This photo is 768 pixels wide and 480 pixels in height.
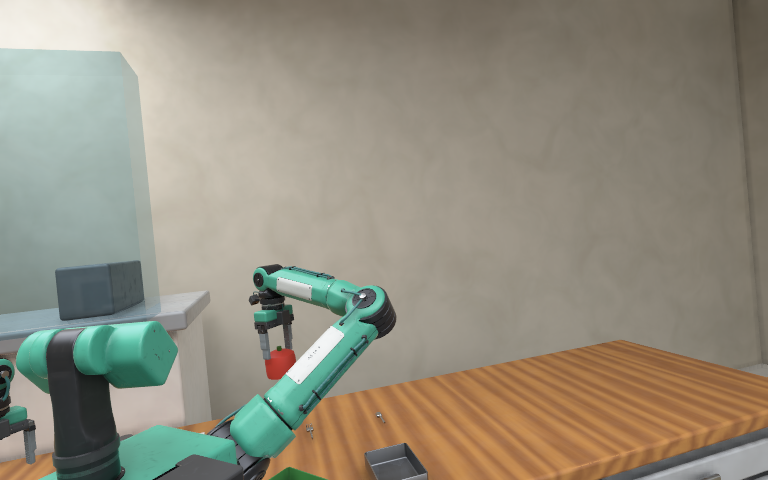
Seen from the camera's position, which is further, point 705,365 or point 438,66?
point 438,66

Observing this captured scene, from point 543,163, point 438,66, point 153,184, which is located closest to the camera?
point 153,184

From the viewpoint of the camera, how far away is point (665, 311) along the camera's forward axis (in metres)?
3.846

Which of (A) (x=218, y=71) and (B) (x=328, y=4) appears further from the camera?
(B) (x=328, y=4)

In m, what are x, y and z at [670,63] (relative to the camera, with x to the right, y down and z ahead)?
(2.649, -1.632, 3.906)

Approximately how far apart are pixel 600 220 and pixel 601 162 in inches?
19.87

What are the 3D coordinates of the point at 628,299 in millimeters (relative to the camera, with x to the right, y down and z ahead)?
(2158, 525, 3730)

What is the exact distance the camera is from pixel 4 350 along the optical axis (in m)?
1.549

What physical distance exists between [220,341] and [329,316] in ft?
2.402

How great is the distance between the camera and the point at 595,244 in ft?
11.939

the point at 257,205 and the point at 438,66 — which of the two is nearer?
the point at 257,205

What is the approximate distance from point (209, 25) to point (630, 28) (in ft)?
11.594

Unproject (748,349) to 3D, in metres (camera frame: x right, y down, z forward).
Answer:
(3.565, 1.071, 4.132)

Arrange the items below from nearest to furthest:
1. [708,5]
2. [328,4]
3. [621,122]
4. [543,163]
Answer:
1. [328,4]
2. [543,163]
3. [621,122]
4. [708,5]

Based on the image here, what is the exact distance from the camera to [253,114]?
112.68 inches

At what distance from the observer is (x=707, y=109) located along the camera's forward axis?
13.214 ft

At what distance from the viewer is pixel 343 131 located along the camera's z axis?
303.4 cm

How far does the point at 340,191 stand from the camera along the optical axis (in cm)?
302.2

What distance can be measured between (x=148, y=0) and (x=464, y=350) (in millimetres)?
3246

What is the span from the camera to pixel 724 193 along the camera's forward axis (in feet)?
13.364

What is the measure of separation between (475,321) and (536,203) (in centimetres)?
109.6

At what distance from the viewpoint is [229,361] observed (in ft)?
9.174

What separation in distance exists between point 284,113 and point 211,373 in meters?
1.809
